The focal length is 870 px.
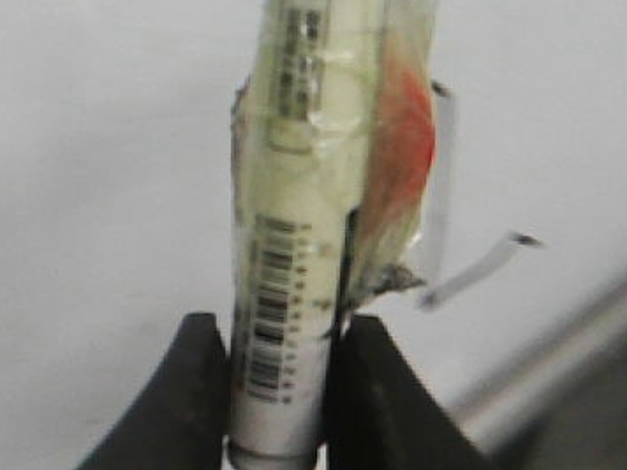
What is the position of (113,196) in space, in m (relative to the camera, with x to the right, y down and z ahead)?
(-0.047, -0.009, 0.204)

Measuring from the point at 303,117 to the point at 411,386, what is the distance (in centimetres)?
3.3

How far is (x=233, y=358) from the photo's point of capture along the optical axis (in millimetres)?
113

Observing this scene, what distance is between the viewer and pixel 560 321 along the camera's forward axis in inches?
10.89

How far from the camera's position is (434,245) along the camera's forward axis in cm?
24.8

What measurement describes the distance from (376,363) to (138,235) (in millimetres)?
119

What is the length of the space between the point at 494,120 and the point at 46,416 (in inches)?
5.52

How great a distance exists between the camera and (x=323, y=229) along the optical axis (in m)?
0.109

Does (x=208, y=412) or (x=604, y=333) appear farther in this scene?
(x=604, y=333)

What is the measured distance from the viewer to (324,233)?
0.357 feet

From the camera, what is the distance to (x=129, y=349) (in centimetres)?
21.5

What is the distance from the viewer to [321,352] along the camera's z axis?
0.114 meters

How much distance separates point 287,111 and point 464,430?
179mm

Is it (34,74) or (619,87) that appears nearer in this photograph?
(34,74)

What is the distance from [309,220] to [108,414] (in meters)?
0.127

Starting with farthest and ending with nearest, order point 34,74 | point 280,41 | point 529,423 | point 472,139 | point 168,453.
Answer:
point 529,423 > point 472,139 > point 34,74 > point 280,41 > point 168,453

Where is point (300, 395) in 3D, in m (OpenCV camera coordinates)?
(-0.002, 0.020, 0.114)

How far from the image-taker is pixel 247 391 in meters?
0.113

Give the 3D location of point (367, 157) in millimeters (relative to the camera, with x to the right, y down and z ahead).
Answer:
(7, -10, 113)

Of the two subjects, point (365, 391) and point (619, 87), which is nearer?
point (365, 391)

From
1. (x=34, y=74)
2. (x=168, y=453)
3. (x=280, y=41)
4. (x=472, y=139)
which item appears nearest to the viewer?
(x=168, y=453)

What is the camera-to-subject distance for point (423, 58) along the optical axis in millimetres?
123

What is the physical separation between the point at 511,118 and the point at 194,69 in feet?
0.312
